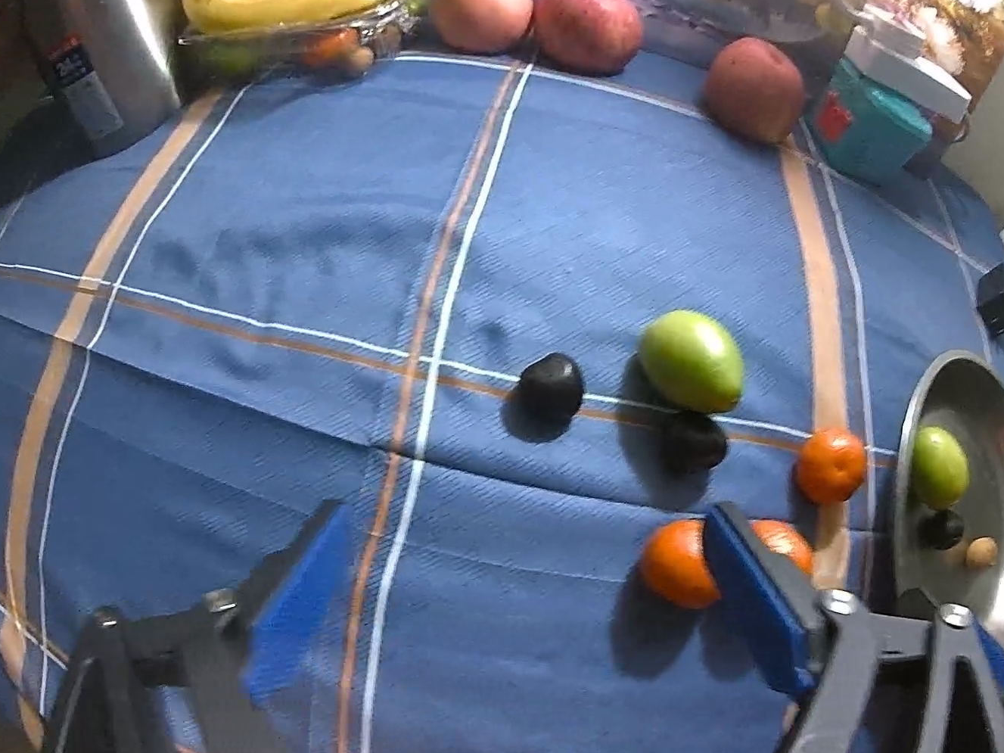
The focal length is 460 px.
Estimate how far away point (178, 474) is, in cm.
16.2
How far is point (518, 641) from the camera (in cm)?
15.9
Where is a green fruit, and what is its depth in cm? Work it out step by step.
Position in the image: (690, 356)
Edge pixels: (690, 311), (690, 409)
Span in the image = 409 - 311 = 98 px
Actual span ~ 4.0 cm
Distance from the camera = focal length * actual span / span in the image = 460 * 4.0 / 98 = 18.8 cm
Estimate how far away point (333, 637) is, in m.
0.150
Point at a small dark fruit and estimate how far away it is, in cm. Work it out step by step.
Position in the image: (690, 442)
Edge pixels: (690, 411), (696, 472)
Span in the image = sqrt((696 - 690)**2 + (472 - 411)**2) = 61 px
Actual span ~ 2.5 cm
Distance from the camera = focal length * actual span / span in the image = 460 * 2.5 / 61 = 18.9 cm
